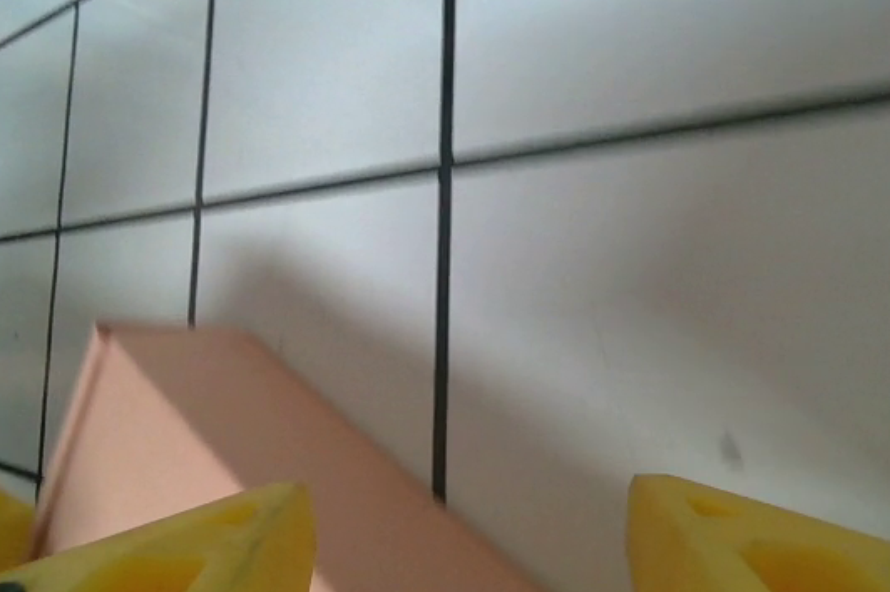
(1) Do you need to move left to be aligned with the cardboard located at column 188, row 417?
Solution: Yep.
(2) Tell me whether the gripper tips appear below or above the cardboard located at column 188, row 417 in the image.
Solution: Below.
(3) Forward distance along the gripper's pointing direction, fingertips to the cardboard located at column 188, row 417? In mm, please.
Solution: 43 millimeters.
